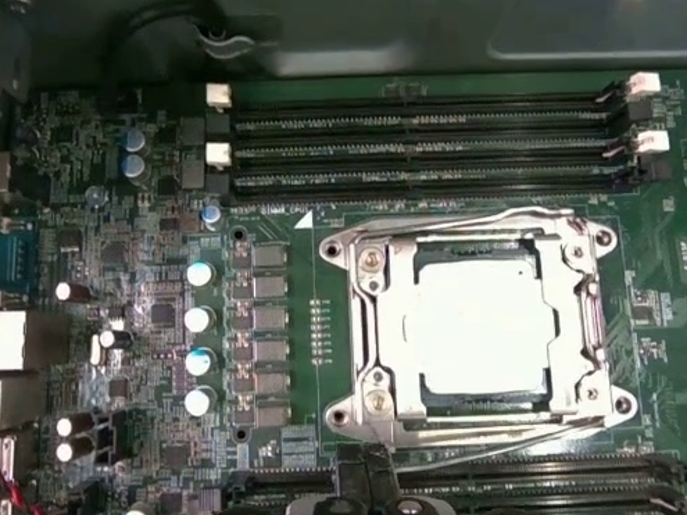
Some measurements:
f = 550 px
Question: Tell me how far into the scene pixel <672, 489> sits, measured from the camera.
(a) 814 mm
(b) 377 mm
(c) 175 mm
Answer: c

Question: Please tell me the depth of pixel <206, 343> as seen from the camera.
(a) 183 mm
(b) 317 mm
Answer: a

Question: Could you tell me how far apart pixel <457, 333> and pixel <206, 343> really are?
(a) 234 mm
(b) 139 mm
(c) 83 mm
Answer: c

Question: How much distance lies between pixel <515, 14> and pixel <672, 489>, point to point?
(a) 106 mm
(b) 227 mm
(c) 333 mm
(d) 155 mm
Answer: d

Question: Depth estimate for pixel <675, 493>, please.
(a) 649 mm
(b) 90 mm
(c) 174 mm
(d) 336 mm
Answer: c

